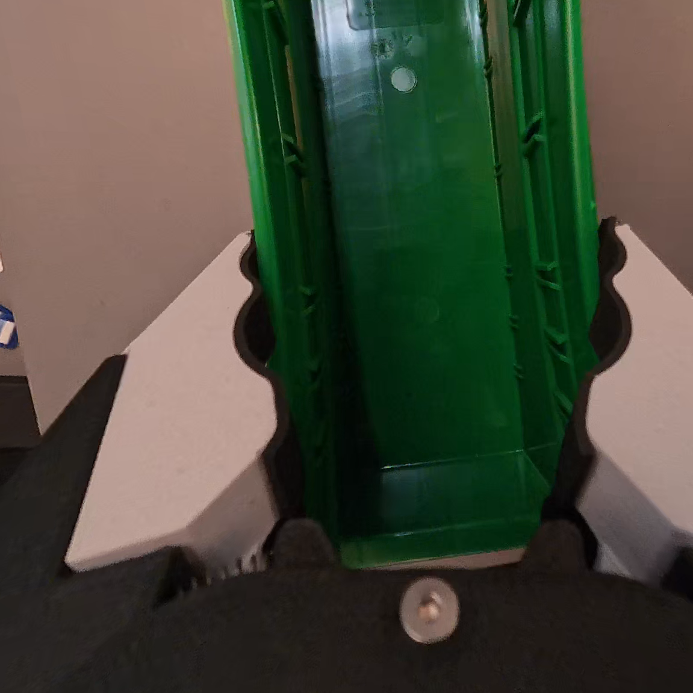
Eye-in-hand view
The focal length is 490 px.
**Question:** Quick one: the spot at (86, 64) nearer the lens than the long green bins located at (418, 195)?
**Answer:** No

**Question:** Quick one: the spot at (489, 339) nearer the lens than the spot at (559, 486)?
**Answer:** No

**Question:** Quick one: the spot at (376, 413) nearer the lens than the spot at (230, 324)?
**Answer:** No

**Question:** Quick one: the spot at (610, 463) nearer the lens than the spot at (503, 353)?
**Answer:** Yes

**Question:** The long green bins located at (418, 195) to the spot at (86, 64), how far?
**Answer:** 26.9 centimetres

